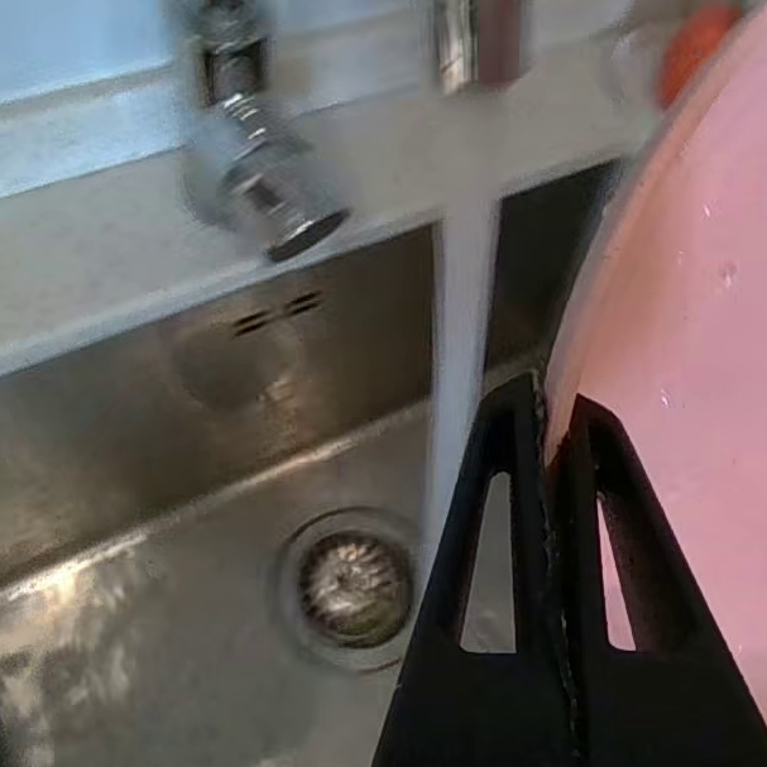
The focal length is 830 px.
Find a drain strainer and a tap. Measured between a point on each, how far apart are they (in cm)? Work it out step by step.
Drain strainer: at (343, 588), depth ~ 60.7 cm
Tap: at (259, 190), depth ~ 36.3 cm
Offset in the image plane ~ 21.6 cm
Depth offset = 60.7 - 36.3 = 24.4 cm
Total distance = sqrt(offset in the image plane**2 + depth offset**2) = sqrt(21.6**2 + 24.4**2) = 32.6 cm
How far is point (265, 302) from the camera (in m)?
0.464
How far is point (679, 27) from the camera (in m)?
0.568
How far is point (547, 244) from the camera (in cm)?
57.1
